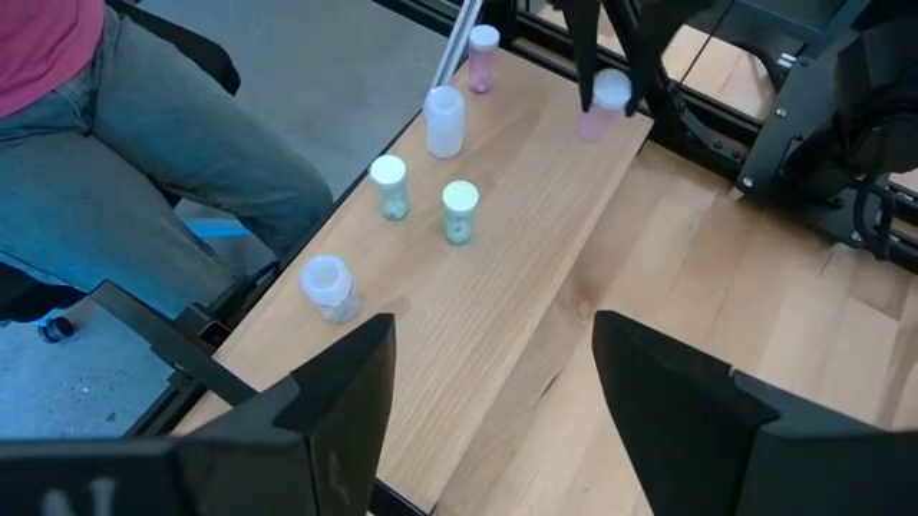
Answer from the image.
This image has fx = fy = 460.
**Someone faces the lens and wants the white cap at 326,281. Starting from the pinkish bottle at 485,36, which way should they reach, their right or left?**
right

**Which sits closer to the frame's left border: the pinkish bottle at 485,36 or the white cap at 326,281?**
the white cap

